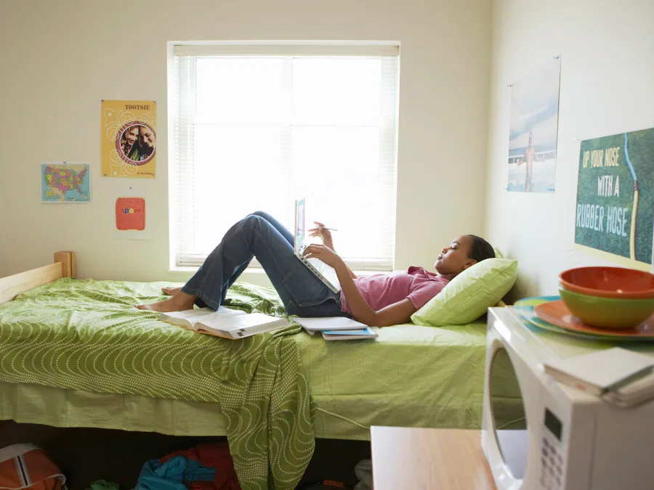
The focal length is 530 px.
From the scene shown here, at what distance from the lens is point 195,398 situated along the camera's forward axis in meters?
1.77

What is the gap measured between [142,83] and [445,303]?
2002 millimetres

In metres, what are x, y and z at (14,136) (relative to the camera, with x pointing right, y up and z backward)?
(-1.72, 0.60, -2.92)

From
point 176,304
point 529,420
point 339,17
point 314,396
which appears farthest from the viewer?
point 339,17

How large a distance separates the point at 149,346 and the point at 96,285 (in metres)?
1.03

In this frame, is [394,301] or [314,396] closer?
[314,396]

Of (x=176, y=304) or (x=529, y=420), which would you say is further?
(x=176, y=304)

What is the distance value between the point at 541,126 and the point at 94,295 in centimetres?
204

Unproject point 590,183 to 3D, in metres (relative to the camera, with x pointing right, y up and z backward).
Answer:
(0.78, 0.18, -1.59)

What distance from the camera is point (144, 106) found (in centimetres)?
286

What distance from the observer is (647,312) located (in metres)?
0.81

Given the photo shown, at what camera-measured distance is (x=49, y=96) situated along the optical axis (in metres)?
2.90

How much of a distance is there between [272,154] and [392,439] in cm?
218

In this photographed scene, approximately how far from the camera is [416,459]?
3.45 feet

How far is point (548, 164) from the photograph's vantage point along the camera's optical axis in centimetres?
193

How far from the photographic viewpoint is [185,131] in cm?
302

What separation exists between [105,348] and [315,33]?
6.16ft

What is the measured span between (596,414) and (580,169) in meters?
1.20

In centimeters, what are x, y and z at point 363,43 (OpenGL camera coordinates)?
(19, 107, -282)

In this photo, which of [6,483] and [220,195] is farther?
[220,195]

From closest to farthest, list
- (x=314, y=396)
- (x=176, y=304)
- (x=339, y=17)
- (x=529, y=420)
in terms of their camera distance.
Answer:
(x=529, y=420) → (x=314, y=396) → (x=176, y=304) → (x=339, y=17)

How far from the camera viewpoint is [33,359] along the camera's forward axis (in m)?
1.85

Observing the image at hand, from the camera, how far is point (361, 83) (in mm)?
2979
